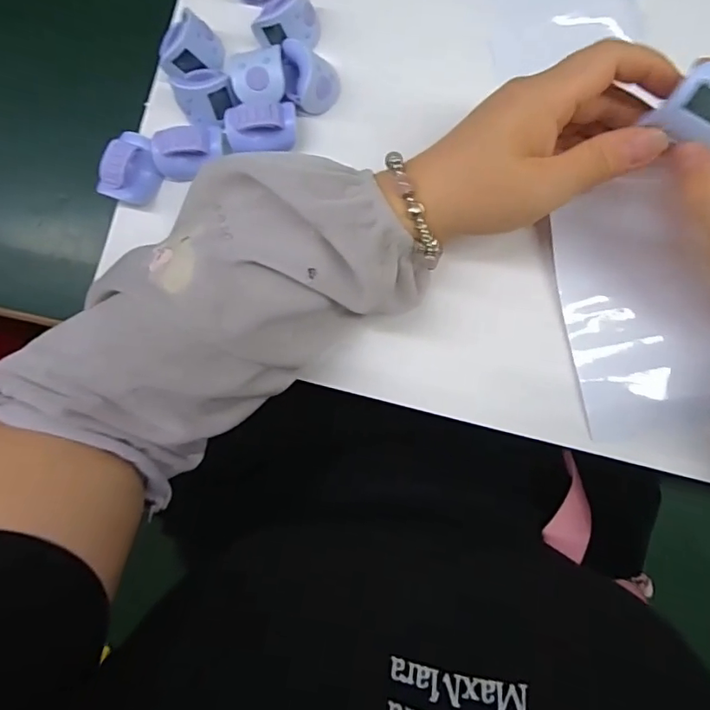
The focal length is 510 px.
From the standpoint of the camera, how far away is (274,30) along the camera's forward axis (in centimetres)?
28.8

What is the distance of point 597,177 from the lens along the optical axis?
0.739ft

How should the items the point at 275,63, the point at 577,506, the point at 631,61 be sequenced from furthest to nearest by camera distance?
1. the point at 577,506
2. the point at 275,63
3. the point at 631,61

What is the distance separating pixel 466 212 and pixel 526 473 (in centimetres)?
23.4

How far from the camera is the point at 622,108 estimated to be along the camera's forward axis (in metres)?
0.23

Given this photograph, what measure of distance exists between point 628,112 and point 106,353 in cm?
27.7

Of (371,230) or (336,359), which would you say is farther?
(336,359)

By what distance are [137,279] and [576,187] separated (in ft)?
0.70

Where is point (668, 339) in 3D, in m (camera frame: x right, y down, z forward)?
(0.175, -0.009, 0.283)

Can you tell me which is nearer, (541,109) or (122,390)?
(541,109)

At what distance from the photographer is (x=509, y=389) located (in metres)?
0.30

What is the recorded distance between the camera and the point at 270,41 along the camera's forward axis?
0.956 feet

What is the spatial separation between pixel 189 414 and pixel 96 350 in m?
0.05

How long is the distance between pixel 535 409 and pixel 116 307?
9.13 inches

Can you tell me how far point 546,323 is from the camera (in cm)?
29.2

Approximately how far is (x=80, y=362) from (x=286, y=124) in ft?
0.56

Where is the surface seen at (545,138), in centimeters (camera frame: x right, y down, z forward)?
(8.7, -9.9, 22.2)

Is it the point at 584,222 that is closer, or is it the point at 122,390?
the point at 122,390

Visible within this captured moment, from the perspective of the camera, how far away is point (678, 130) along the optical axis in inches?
8.20

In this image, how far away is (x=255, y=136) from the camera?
11.45 inches

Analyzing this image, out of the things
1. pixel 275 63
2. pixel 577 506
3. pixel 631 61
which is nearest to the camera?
pixel 631 61

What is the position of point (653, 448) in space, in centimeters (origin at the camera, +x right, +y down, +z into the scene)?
(16.5, 5.1, 28.9)

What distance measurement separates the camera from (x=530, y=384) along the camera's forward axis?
0.978 feet
